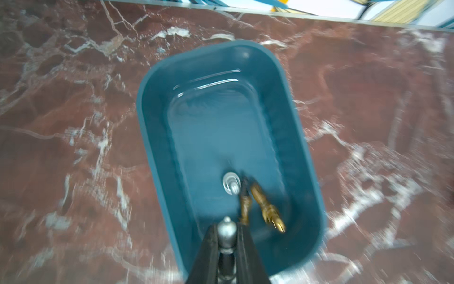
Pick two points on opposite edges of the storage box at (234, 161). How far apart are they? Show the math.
Real size ≈ 16.6 cm
Edges: (154, 184), (305, 141)
Size in pixels = sqrt((305 - 154)^2 + (184 - 141)^2) = 157 px
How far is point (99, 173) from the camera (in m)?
0.217
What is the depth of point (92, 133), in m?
0.219
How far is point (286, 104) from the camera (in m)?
0.184
